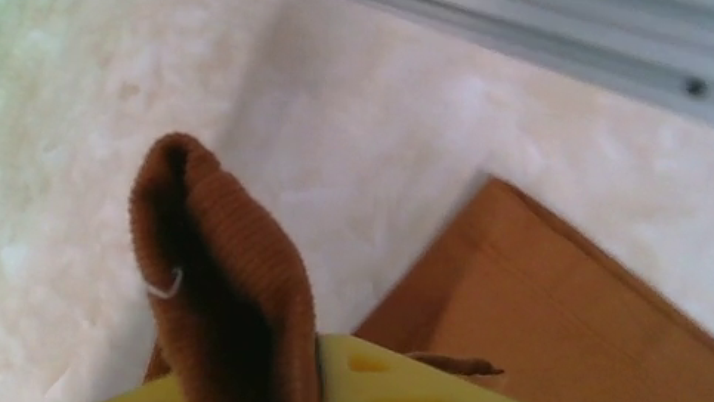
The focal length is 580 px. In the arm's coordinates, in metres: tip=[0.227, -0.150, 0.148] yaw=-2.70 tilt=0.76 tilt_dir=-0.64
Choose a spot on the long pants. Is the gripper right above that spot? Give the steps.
Long pants: at (228, 300)
Spot straight below the gripper: (450, 305)
Error right in the picture ≈ 0.003 m
Error up in the picture ≈ 0.011 m
Picture right, in the arm's axes = (cos(yaw), sin(yaw)) = (cos(-2.70), sin(-2.70)) = (-0.904, -0.427)
Picture up, in the arm's axes = (-sin(yaw), cos(yaw)) = (0.427, -0.904)
Move = error right × picture right + error up × picture up = 0.003 × (-0.904, -0.427) + 0.011 × (0.427, -0.904) = (0.002, -0.011) m
Target = tip + move = (0.227, -0.150) + (0.002, -0.011) = (0.229, -0.161) m
Length of the move = √(0.002² + (-0.011)²) = 0.011 m
Lined up (within 0.02 m)? 0.011 < 0.02, so yes
